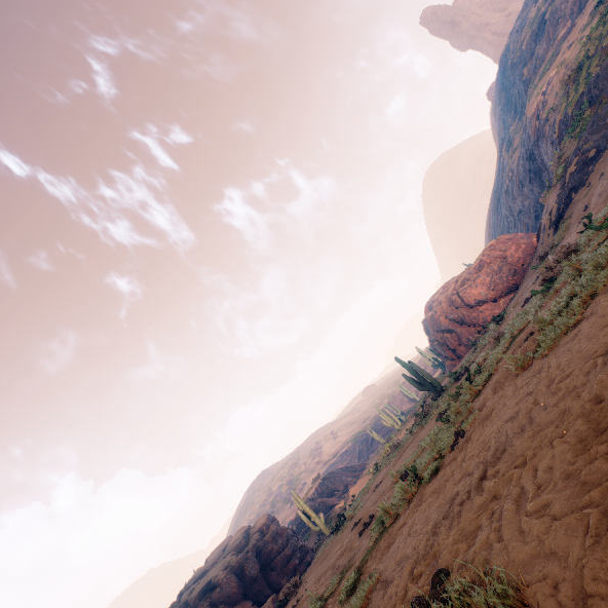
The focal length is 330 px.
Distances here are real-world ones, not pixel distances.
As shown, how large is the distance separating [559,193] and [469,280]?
23.5ft

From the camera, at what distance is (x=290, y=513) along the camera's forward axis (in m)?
57.9

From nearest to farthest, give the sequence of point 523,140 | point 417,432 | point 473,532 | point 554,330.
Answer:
point 473,532 < point 554,330 < point 417,432 < point 523,140

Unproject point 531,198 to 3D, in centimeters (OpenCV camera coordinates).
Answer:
(2648, -1217, 3749)

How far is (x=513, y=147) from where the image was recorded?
160 ft

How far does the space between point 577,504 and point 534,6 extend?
74.7m

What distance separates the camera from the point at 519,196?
132ft

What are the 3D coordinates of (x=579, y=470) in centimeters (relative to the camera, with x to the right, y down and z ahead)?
(198, 120, 230)

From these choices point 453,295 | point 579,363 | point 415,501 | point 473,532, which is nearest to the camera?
point 473,532

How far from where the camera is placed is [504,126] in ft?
191

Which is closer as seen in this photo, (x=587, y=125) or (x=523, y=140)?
(x=587, y=125)

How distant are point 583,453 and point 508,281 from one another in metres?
22.2

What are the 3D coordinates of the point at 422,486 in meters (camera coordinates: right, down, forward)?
(2.40, 3.67, 6.53)

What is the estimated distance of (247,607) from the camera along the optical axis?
50.4ft

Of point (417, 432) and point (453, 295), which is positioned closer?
point (417, 432)

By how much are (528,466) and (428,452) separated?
5533mm

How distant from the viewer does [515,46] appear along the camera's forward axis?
53.4m

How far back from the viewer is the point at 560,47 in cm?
3508

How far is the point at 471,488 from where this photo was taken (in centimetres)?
394

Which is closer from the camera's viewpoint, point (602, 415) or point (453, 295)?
point (602, 415)

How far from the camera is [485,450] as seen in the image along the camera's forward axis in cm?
454

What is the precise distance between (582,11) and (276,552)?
55.8 m

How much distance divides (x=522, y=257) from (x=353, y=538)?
782 inches
